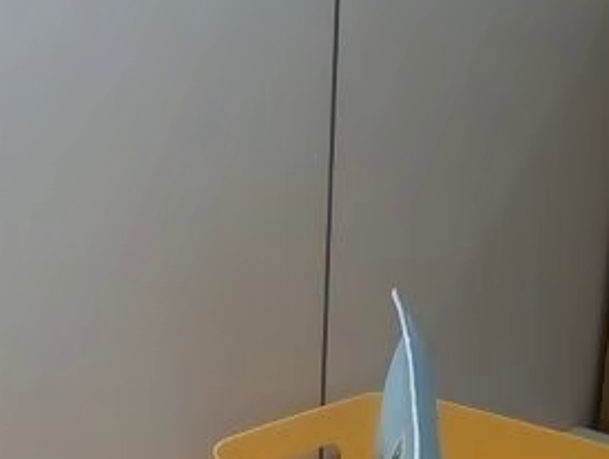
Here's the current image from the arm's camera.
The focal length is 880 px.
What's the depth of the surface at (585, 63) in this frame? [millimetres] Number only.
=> 851
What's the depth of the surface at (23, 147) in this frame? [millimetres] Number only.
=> 453
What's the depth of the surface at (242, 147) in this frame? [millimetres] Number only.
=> 555
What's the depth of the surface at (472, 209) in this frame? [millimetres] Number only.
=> 743
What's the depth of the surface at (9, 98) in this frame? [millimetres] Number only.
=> 447
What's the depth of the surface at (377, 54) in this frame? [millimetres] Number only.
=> 635
